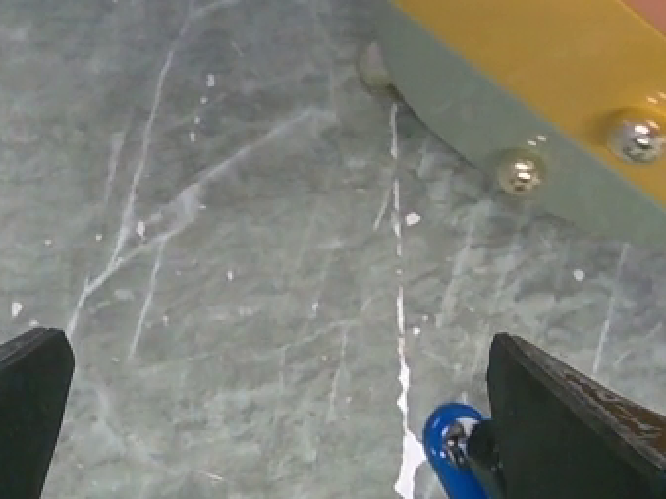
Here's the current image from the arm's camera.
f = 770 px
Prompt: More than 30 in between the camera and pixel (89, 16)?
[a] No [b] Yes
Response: a

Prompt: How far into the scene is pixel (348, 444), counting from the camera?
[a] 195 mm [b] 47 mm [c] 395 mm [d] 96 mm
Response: c

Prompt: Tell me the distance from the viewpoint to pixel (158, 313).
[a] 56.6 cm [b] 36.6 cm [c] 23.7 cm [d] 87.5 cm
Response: b

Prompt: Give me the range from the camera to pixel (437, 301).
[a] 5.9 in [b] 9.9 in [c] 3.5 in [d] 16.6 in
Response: d

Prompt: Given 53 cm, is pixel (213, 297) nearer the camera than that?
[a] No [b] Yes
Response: b

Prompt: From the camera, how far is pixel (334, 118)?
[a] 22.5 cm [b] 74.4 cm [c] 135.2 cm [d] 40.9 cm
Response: d

